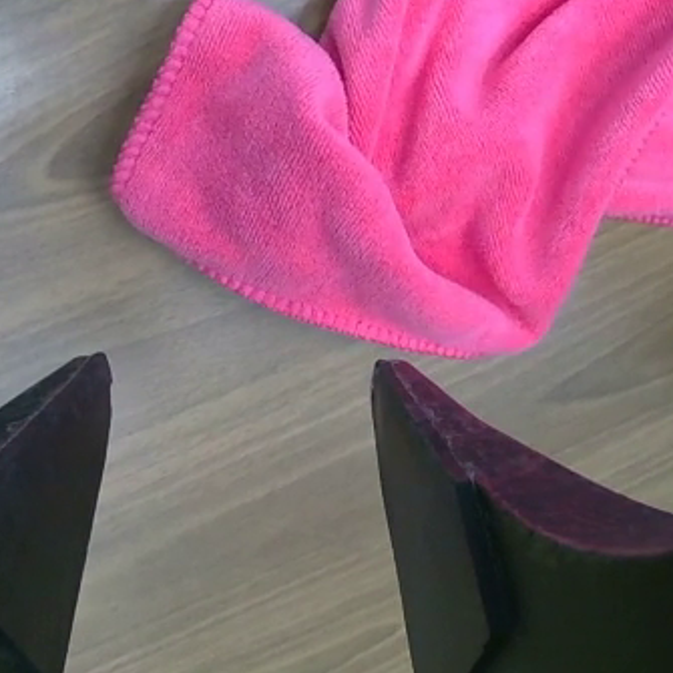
**What lateral correction lines the TCP up with the red towel at pixel (x=623, y=5)? No need to be exact.**
11 cm right

**How far must you still advance to be level with the red towel at pixel (x=623, y=5)? No need to be exact.**
13 cm

